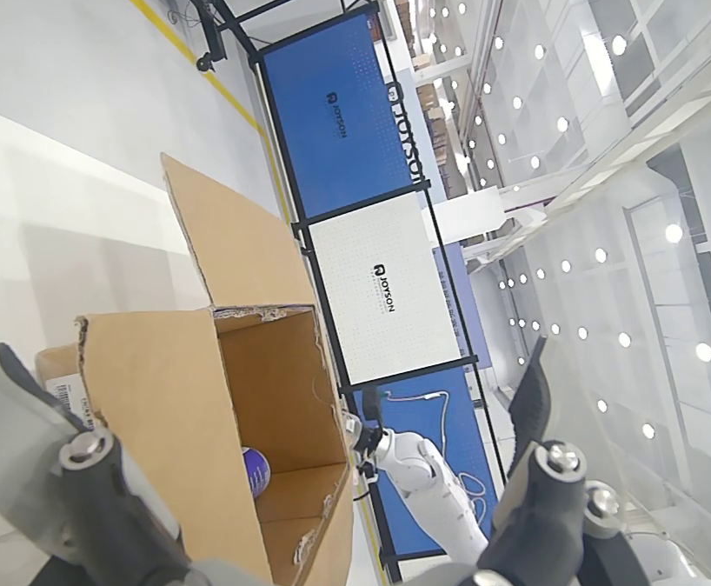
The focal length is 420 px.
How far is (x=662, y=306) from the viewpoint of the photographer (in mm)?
5142

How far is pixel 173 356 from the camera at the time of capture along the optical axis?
0.751ft

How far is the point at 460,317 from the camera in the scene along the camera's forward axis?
3.227 meters

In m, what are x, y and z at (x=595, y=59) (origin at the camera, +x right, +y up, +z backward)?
(2.674, 2.596, -4.785)

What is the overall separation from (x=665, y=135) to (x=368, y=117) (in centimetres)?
331.8

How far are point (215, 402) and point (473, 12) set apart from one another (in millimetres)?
6969

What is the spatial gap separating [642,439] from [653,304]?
2.032 meters

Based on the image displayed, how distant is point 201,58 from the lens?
2478 millimetres

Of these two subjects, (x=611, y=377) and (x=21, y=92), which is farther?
(x=611, y=377)

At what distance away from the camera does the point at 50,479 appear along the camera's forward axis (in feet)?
0.239

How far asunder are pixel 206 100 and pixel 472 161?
205.30 inches

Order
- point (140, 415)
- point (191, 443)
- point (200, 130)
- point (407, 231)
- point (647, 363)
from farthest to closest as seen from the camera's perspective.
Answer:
point (647, 363)
point (407, 231)
point (200, 130)
point (191, 443)
point (140, 415)

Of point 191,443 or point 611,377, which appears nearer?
point 191,443

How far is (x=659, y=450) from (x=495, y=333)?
2700 millimetres

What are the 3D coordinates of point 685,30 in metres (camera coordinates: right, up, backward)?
(2.998, 2.385, -3.834)

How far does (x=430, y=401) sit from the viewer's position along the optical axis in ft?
10.633

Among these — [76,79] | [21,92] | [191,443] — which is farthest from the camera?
[76,79]

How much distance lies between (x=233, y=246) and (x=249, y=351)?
26.5 cm

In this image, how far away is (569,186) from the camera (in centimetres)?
534.3

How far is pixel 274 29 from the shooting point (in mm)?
3349

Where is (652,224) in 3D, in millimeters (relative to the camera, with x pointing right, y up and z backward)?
(3544, 816, -5073)

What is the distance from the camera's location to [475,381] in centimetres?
326.2
